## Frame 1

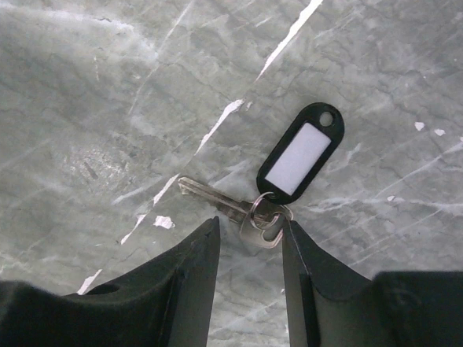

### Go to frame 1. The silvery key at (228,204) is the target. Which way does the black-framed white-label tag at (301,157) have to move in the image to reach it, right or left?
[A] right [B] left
B

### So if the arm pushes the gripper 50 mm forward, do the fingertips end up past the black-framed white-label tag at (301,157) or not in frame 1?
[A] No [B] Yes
B

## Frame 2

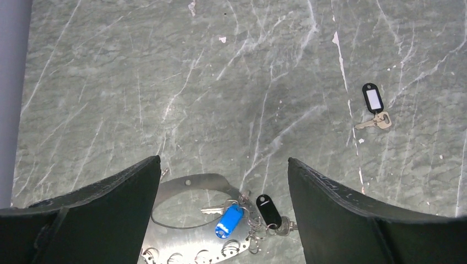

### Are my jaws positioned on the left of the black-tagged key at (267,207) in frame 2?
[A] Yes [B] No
A

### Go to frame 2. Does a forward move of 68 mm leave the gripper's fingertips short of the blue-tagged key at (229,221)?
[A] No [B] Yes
A

